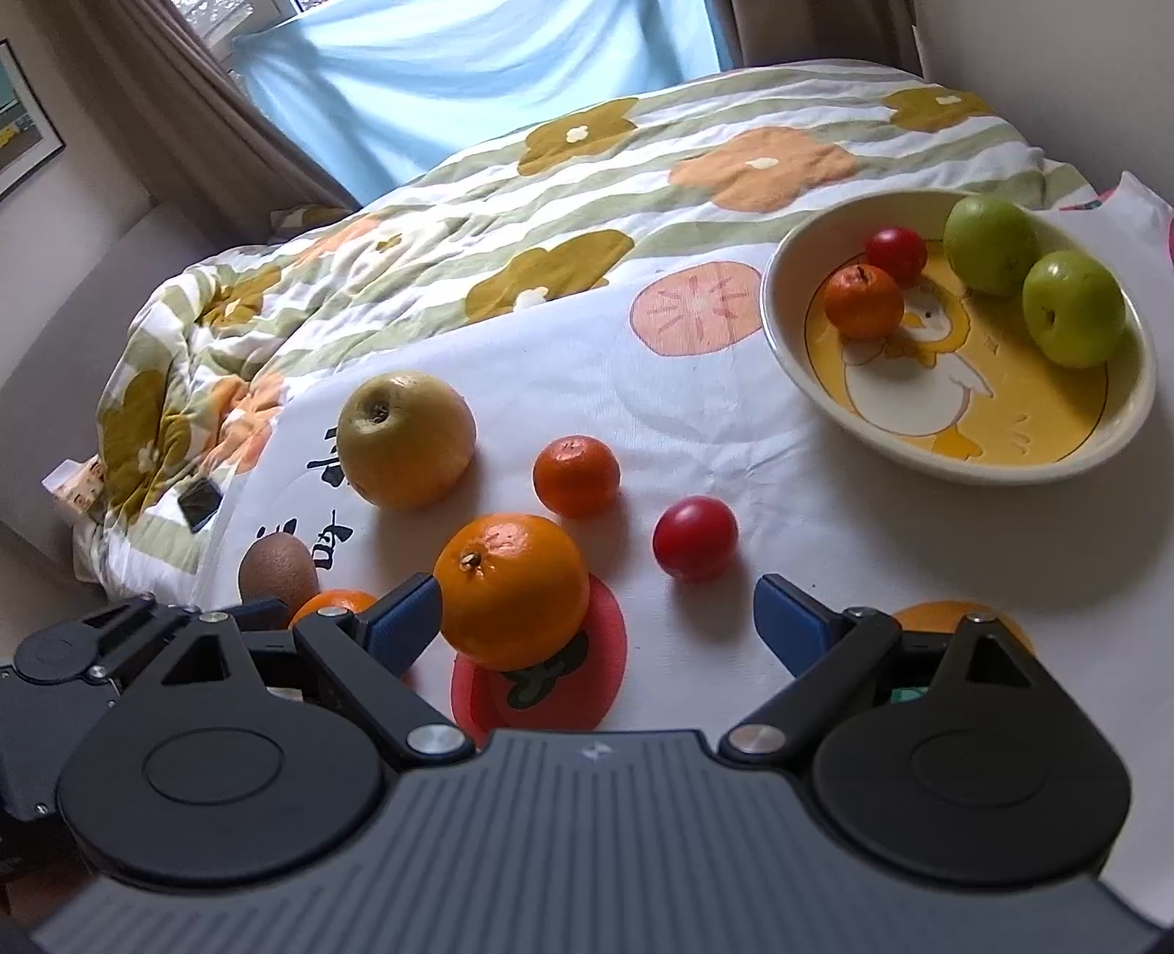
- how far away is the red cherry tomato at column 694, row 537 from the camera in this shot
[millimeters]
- Approximately 195 mm.
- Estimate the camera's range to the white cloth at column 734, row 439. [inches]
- Looks like 9.4 in.
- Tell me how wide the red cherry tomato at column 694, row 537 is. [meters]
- 0.032 m wide.
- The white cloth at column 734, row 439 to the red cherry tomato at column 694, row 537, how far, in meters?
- Just about 0.063 m.
